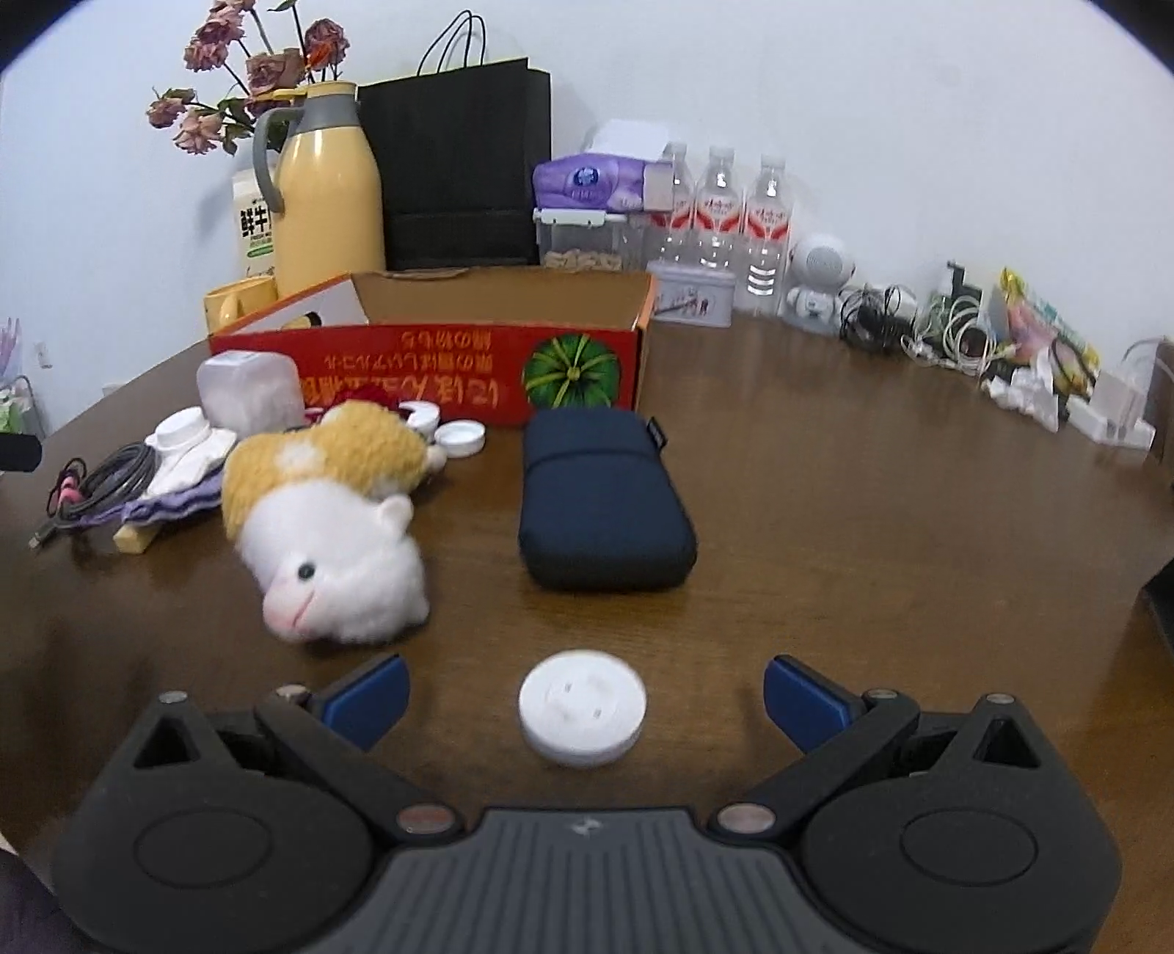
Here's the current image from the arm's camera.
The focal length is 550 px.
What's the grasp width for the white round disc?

About 4.1 centimeters

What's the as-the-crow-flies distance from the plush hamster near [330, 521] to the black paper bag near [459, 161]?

About 58.1 centimeters

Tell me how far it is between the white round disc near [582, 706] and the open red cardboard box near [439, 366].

About 23.8 centimeters

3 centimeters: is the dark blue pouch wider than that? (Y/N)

Y

